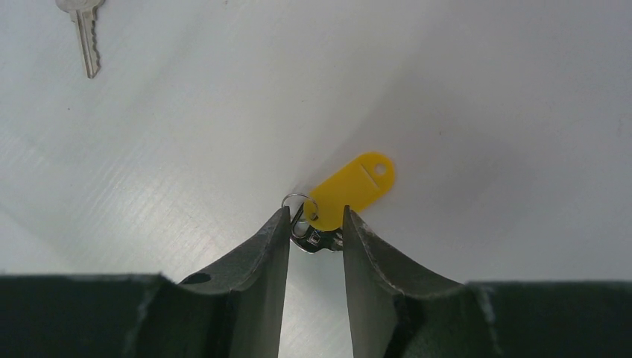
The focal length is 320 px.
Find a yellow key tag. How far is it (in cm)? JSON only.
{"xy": [363, 180], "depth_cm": 15.8}
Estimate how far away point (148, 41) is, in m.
0.16
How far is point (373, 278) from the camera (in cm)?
7.4
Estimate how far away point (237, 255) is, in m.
0.09
